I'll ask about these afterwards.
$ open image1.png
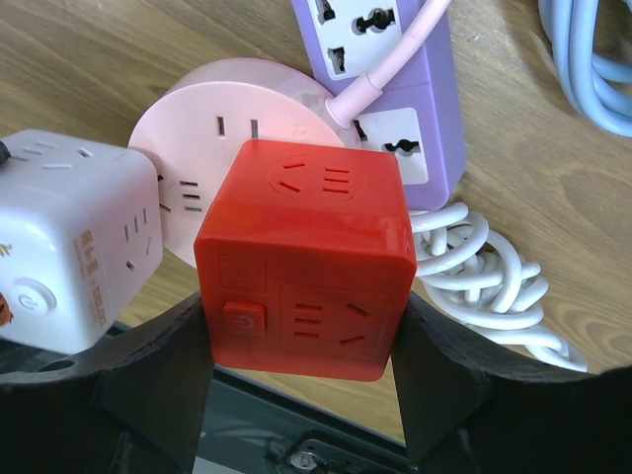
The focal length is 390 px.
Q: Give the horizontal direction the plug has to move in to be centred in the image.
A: right
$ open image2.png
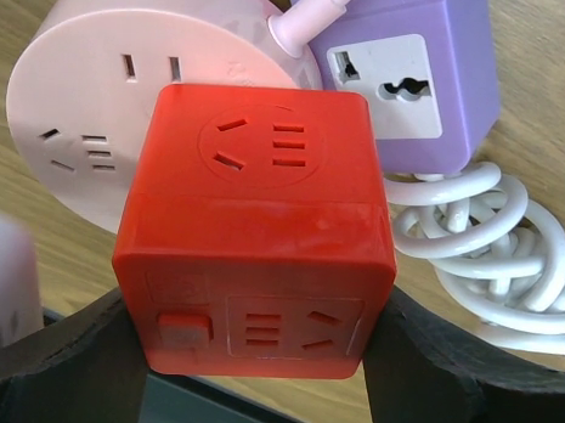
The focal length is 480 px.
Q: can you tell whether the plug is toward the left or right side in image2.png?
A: right
